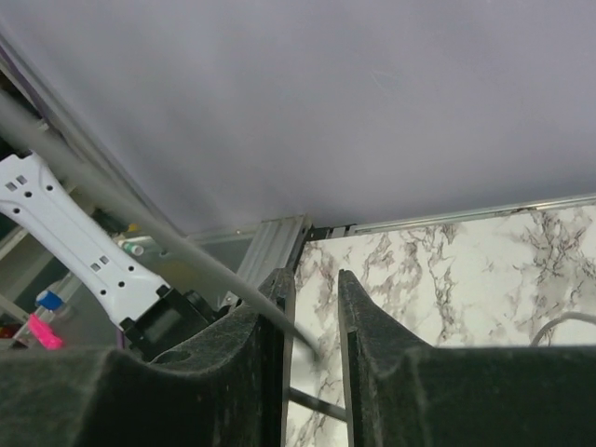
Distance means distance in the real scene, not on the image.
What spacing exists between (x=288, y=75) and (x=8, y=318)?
6.349 feet

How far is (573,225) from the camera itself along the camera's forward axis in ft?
1.494

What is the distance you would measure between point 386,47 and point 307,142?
18.1 cm

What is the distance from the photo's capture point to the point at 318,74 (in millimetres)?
523

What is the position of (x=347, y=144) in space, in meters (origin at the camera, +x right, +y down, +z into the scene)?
(0.073, -0.114, 0.582)

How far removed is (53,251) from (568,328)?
1.674 ft

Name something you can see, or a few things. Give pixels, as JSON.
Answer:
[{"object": "cable", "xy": [118, 200]}]

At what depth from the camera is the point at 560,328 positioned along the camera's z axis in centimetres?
37.8

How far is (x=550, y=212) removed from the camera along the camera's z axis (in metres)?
0.484

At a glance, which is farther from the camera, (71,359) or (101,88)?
(101,88)

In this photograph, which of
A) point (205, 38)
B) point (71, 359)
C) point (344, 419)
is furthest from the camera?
point (205, 38)

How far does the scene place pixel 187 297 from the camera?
0.455 metres

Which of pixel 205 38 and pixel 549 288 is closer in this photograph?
pixel 549 288

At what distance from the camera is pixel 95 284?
16.62 inches

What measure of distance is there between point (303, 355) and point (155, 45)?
0.455 m

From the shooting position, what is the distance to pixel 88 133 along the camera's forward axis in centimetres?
71.2

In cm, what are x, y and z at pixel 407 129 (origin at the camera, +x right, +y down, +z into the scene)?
(14.9, -12.6, 53.7)

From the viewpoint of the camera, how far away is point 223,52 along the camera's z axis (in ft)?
1.774
